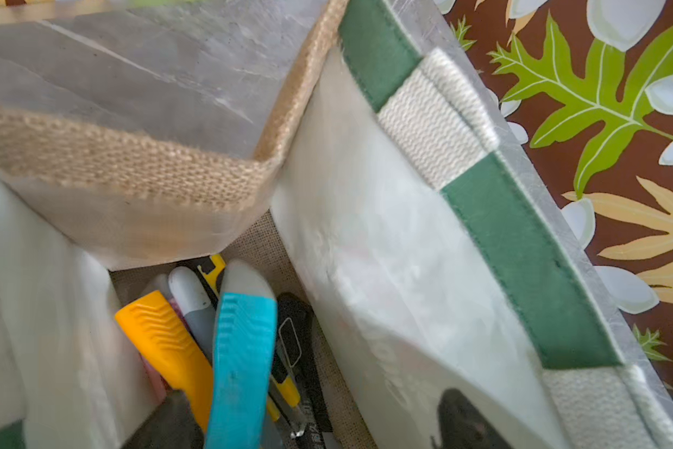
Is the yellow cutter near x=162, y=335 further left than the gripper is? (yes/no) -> Yes
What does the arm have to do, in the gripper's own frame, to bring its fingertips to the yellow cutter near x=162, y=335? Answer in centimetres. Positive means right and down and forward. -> [-9.7, 8.7, 11.1]
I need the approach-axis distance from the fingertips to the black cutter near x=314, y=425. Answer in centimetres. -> 11.7
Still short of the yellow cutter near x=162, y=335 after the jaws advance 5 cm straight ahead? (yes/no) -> Yes
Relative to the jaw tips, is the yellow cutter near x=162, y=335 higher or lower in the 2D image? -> Higher
